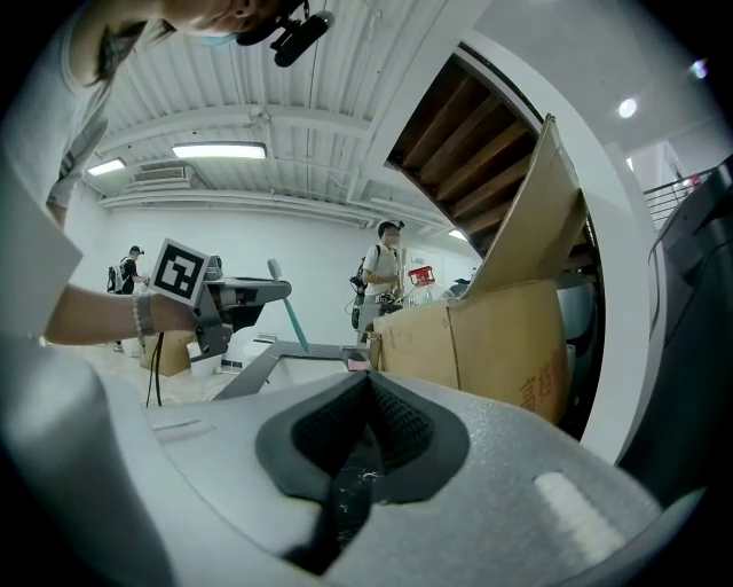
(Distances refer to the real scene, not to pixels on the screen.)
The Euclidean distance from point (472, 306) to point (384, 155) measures 1.82 meters.
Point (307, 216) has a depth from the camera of 2.47 meters.
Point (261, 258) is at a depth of 2.35 meters.
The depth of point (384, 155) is 1.47 meters.
